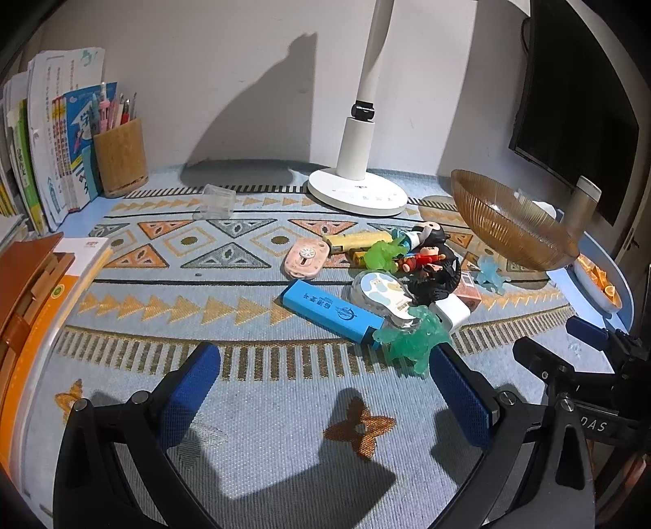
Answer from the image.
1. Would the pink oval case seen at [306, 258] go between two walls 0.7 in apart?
No
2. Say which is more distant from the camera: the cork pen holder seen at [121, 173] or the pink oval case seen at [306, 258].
The cork pen holder
